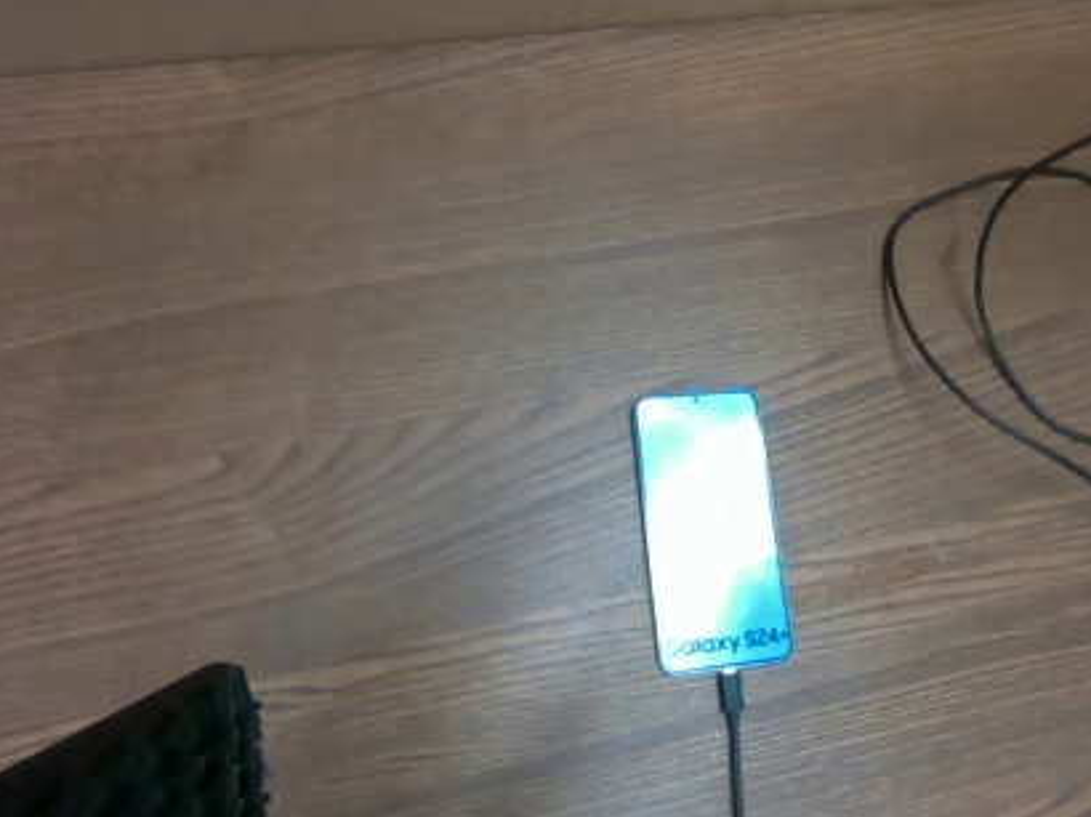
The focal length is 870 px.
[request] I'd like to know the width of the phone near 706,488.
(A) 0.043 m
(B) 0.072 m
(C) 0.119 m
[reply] B
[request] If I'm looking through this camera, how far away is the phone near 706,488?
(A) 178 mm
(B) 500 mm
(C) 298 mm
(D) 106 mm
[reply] B
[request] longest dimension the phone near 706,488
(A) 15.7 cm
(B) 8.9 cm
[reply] A
